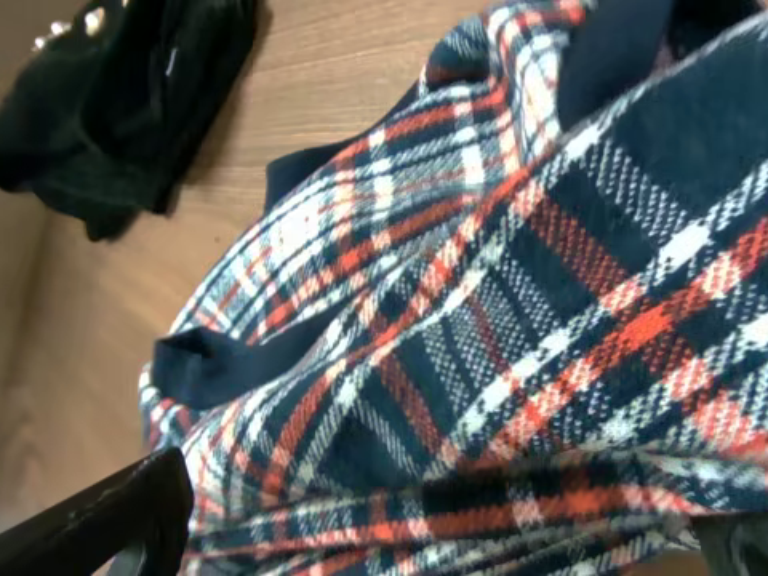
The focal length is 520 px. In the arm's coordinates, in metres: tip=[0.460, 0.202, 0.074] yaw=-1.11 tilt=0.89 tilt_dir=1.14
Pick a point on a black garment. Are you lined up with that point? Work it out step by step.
Black garment: at (90, 136)
Where the gripper would land if lowered straight down: (619, 448)
Error right in the picture ≈ -0.331 m
Error up in the picture ≈ 0.189 m
Picture right, in the arm's axes = (cos(yaw), sin(yaw)) = (cos(-1.11), sin(-1.11)) = (0.445, -0.896)
Picture up, in the arm's axes = (-sin(yaw), cos(yaw)) = (0.896, 0.445)
Move = error right × picture right + error up × picture up = -0.331 × (0.445, -0.896) + 0.189 × (0.896, 0.445) = (0.022, 0.381) m
Goal = tip + move = (0.460, 0.202) + (0.022, 0.381) = (0.482, 0.583) m
Length of the move = √(0.022² + 0.381²) = 0.382 m
Lined up (within 0.02 m)? 0.382 ≥ 0.02, so no
